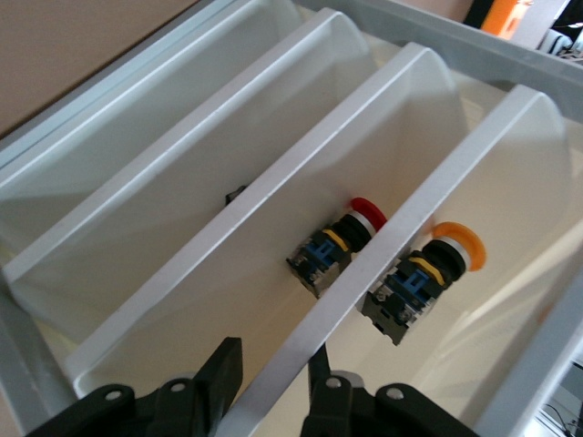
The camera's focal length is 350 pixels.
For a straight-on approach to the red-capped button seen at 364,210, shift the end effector 6.2 cm right and 6.2 cm up.
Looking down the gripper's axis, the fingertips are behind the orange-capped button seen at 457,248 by 5.4 cm.
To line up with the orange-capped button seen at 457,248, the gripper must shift right.
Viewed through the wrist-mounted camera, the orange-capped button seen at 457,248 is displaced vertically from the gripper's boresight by 4.2 cm up.
